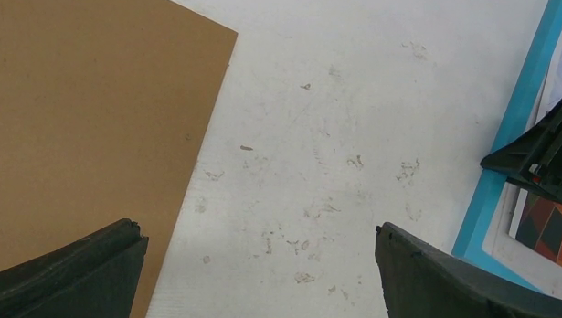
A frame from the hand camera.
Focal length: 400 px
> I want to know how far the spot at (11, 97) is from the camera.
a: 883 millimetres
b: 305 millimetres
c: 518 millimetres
b
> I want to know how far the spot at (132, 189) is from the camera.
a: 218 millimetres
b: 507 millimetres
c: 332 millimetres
c
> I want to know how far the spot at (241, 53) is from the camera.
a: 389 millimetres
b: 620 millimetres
a
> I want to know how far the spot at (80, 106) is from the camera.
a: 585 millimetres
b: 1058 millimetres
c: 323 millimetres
c
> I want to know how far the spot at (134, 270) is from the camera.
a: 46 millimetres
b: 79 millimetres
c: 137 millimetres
c
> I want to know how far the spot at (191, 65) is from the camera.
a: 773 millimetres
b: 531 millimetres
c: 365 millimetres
c
